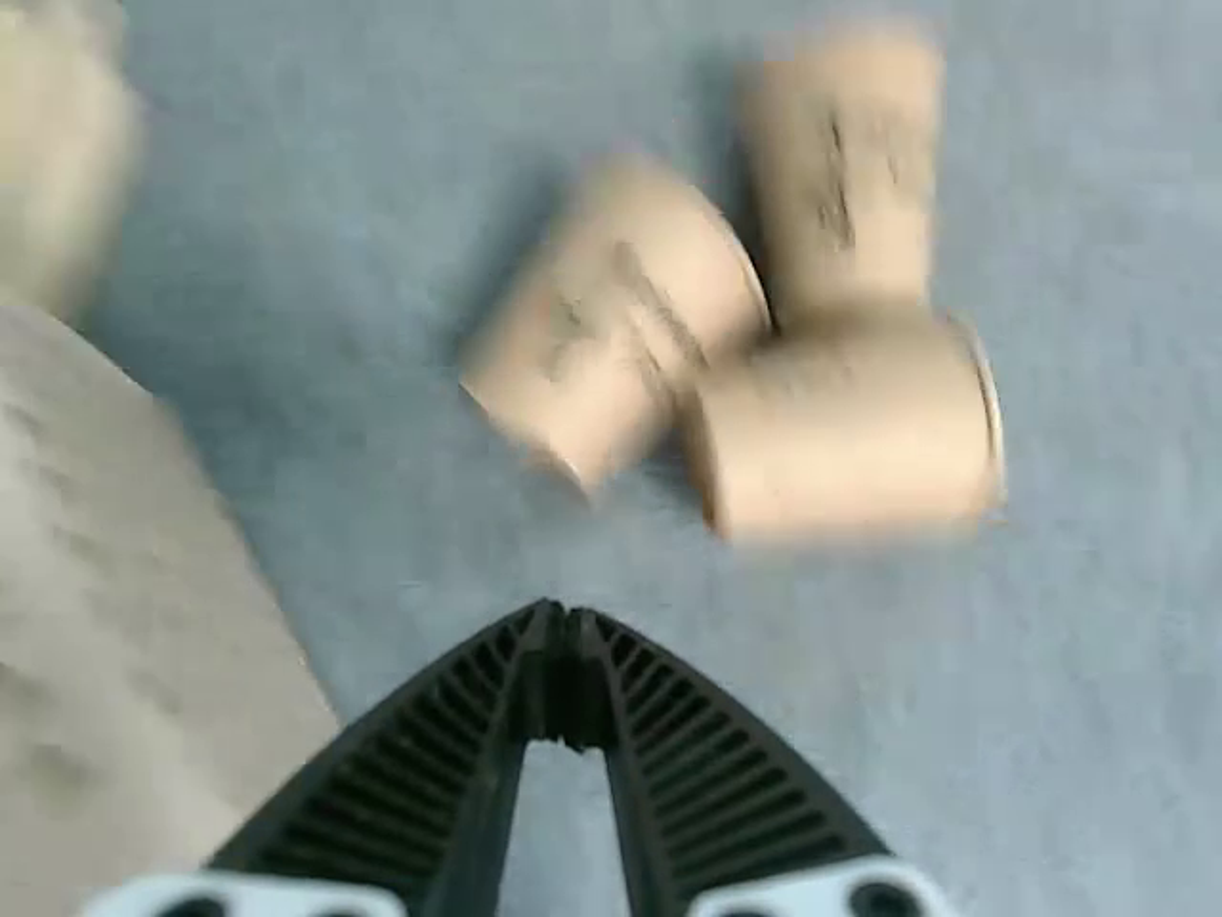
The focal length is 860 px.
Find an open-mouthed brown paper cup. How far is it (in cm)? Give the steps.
Location: (842, 115)
Edges: (757, 184), (933, 161)
Span in the image = sqrt((933 - 757)^2 + (184 - 161)^2) = 177 px
True span ≈ 6.1 cm
Distance from the camera = focal length * true span / span in the image = 860 * 6.1 / 177 = 29.6 cm
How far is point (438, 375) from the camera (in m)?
0.319
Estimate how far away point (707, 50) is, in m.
0.363
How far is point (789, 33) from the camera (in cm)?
37.0
